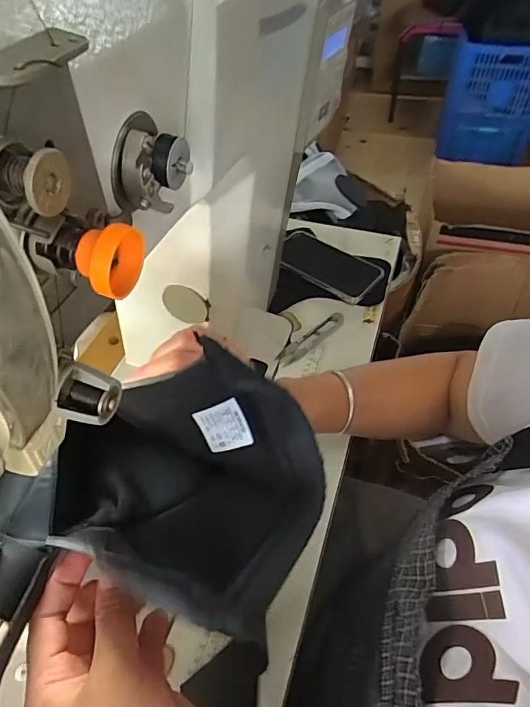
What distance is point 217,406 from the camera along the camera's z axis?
283mm

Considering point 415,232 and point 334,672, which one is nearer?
point 334,672

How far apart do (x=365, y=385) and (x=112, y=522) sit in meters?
0.270

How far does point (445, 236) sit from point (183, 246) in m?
0.890

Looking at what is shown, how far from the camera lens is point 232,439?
0.969ft

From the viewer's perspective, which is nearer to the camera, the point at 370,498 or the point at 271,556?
the point at 271,556

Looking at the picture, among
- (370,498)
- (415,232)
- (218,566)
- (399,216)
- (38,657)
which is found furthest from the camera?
(399,216)

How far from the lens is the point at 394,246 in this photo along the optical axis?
740 mm

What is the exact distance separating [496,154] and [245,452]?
8.533 feet

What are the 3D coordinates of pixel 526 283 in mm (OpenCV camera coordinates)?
(618, -165, 1082)

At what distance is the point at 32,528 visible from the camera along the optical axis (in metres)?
0.261

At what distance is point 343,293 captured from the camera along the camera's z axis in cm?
66.0

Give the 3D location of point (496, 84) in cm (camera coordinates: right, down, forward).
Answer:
(104.0, -120.3, 209.6)

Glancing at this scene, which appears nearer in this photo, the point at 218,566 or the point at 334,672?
the point at 218,566

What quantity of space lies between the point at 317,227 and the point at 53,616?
2.169ft

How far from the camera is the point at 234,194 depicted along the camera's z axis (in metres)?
0.357

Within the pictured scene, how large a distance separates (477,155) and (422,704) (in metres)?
2.613

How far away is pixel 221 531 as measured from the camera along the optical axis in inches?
12.43

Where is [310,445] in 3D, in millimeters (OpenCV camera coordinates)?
(30, 60, 297)

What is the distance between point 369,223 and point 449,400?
0.705 m

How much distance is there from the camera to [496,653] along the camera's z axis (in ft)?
0.778

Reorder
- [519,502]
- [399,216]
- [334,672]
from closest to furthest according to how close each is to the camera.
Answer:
[519,502] < [334,672] < [399,216]

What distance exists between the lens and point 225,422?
289 mm
